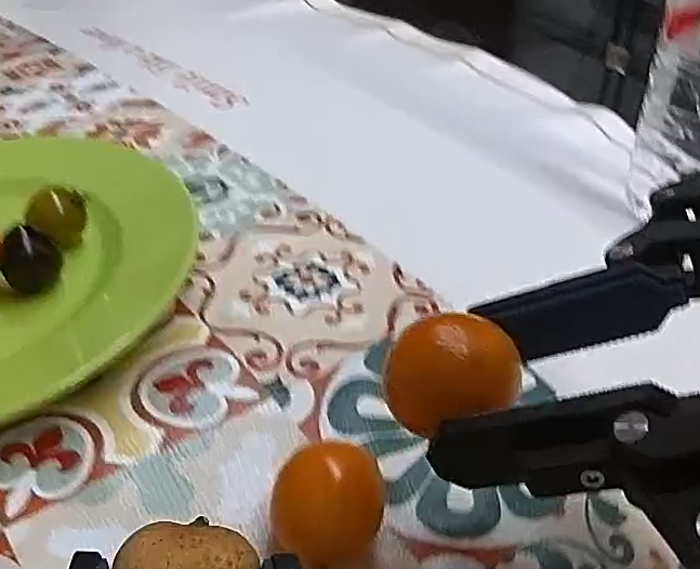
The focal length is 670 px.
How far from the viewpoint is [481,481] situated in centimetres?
14.1

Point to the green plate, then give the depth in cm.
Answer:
[83, 340], 21.4 cm

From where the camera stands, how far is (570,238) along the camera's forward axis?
1.104 ft

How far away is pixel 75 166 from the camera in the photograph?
1.031 feet

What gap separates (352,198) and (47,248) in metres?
0.156

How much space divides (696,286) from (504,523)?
9.3cm

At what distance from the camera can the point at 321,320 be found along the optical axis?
25.9 centimetres

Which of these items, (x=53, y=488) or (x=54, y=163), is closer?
(x=53, y=488)

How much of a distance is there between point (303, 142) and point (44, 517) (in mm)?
271

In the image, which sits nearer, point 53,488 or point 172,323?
point 53,488

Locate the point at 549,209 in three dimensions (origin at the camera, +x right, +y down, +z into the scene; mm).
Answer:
(112, -44, 359)

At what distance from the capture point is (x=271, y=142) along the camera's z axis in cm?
38.4

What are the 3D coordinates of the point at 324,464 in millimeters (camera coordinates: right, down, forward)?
(-6, 47, 172)

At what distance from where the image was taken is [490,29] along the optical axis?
152.1 cm

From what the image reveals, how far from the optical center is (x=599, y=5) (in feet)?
4.401

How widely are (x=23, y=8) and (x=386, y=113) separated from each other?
1.712ft

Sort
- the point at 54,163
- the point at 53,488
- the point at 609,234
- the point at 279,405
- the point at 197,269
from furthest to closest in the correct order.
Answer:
1. the point at 609,234
2. the point at 54,163
3. the point at 197,269
4. the point at 279,405
5. the point at 53,488

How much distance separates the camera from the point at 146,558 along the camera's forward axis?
0.346ft
